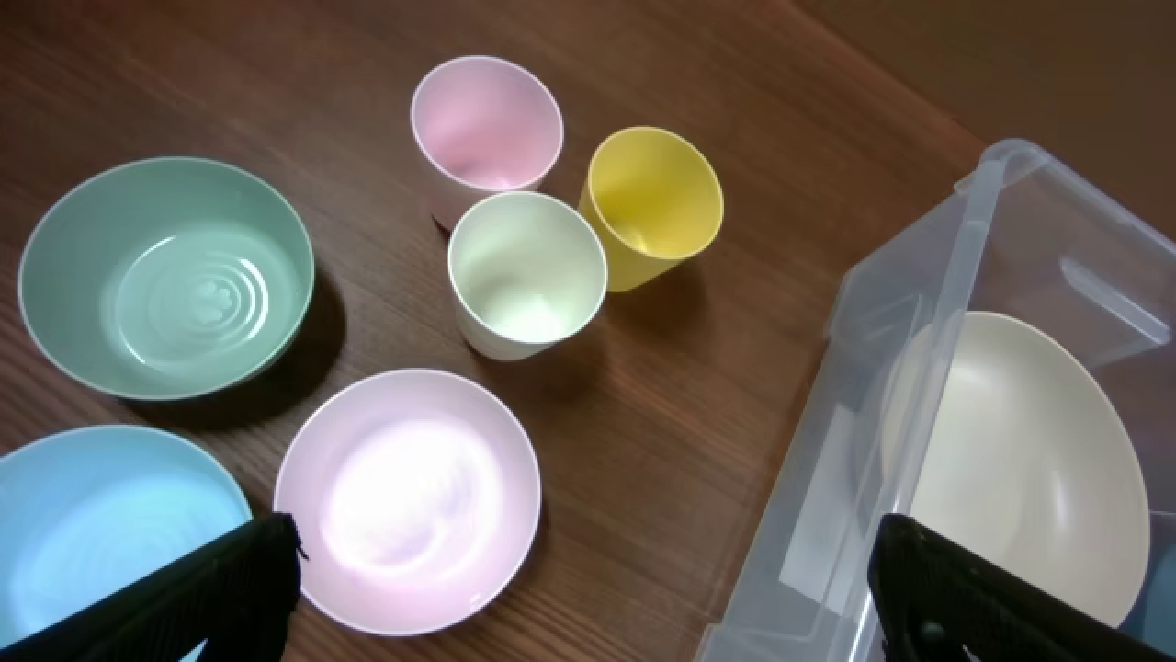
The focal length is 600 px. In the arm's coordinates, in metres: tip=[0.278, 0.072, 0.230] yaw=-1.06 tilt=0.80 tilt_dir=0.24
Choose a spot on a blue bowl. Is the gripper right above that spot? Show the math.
Blue bowl: at (120, 497)
Going straight down, the gripper lands at: (467, 526)
Gap right in the picture ≈ -0.163 m
Gap up in the picture ≈ 0.011 m
Picture right, in the arm's axes = (cos(yaw), sin(yaw)) = (cos(-1.06), sin(-1.06)) = (0.489, -0.872)
Picture up, in the arm's axes = (-sin(yaw), cos(yaw)) = (0.872, 0.489)
Move = gap right × picture right + gap up × picture up = -0.163 × (0.489, -0.872) + 0.011 × (0.872, 0.489) = (-0.070, 0.148) m
Goal = tip + move = (0.278, 0.072) + (-0.070, 0.148) = (0.208, 0.220) m
Length of the move = √((-0.070)² + 0.148²) = 0.164 m
Lined up (within 0.02 m)? 0.164 ≥ 0.02, so no
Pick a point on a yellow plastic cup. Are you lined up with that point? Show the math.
Yellow plastic cup: at (651, 199)
Going straight down, the gripper lands at: (467, 526)
Gap right in the picture ≈ 0.096 m
Gap up in the picture ≈ 0.193 m
Picture right, in the arm's axes = (cos(yaw), sin(yaw)) = (cos(-1.06), sin(-1.06)) = (0.489, -0.872)
Picture up, in the arm's axes = (-sin(yaw), cos(yaw)) = (0.872, 0.489)
Move = gap right × picture right + gap up × picture up = 0.096 × (0.489, -0.872) + 0.193 × (0.872, 0.489) = (0.215, 0.011) m
Goal = tip + move = (0.278, 0.072) + (0.215, 0.011) = (0.493, 0.083) m
Length of the move = √(0.215² + 0.011²) = 0.215 m
Lined up (within 0.02 m)? 0.215 ≥ 0.02, so no
